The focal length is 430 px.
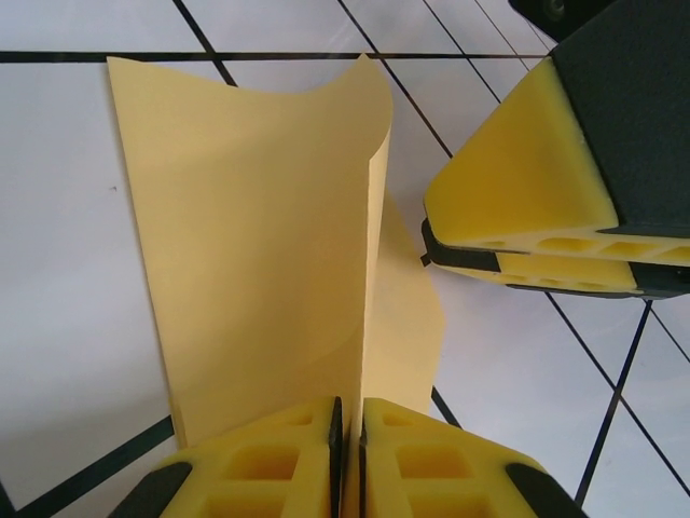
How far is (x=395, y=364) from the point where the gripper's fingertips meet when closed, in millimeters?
40

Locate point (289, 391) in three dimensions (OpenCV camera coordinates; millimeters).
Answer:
(-14, 33, 108)

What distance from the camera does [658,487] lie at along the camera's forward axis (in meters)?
0.180

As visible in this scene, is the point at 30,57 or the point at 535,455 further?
the point at 535,455

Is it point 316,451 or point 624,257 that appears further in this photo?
point 624,257

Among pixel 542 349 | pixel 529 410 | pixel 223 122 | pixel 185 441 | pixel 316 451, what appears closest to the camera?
pixel 316 451

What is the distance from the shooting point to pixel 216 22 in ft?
0.519

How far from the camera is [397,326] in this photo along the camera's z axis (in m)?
0.138

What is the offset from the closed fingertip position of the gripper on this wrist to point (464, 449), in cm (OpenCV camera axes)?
(1.8, -0.4, -2.5)

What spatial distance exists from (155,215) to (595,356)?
0.200m

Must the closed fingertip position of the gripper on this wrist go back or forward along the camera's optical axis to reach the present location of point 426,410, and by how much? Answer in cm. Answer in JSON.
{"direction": "forward", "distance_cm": 3.5}

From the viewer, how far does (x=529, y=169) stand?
8.3 cm

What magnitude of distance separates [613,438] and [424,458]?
15.4 centimetres

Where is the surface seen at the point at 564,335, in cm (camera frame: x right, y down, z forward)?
(10.1, 3.4, 19.4)

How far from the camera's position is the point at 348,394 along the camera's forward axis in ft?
0.384

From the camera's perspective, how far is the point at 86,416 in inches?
3.26

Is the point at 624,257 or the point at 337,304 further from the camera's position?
the point at 337,304

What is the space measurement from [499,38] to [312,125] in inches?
10.72

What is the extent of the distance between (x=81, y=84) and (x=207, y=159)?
38mm

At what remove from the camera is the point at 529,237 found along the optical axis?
0.089m

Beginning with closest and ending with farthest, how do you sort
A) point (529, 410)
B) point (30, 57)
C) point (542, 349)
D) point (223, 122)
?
1. point (30, 57)
2. point (223, 122)
3. point (529, 410)
4. point (542, 349)

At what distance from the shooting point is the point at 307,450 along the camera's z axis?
0.222 feet

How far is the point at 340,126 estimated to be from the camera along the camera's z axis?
0.170 m

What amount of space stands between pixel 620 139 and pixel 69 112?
12.6cm

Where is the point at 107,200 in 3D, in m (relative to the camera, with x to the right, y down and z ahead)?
(-0.058, -0.015, 0.105)

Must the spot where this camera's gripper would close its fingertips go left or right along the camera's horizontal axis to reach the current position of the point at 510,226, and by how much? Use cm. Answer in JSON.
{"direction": "right", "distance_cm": 3.3}

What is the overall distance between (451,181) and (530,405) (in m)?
0.103
